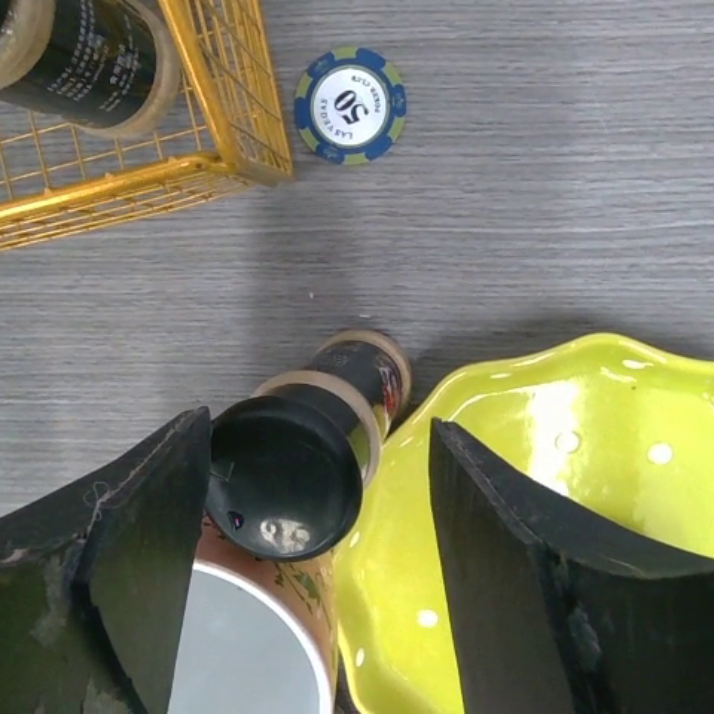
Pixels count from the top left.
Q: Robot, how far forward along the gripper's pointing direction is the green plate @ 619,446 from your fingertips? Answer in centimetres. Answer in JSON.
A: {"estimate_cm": 4.5}
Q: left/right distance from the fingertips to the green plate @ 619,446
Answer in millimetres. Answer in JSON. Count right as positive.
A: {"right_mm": 111}
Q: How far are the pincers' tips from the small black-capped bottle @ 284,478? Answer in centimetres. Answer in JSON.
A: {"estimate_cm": 1.3}
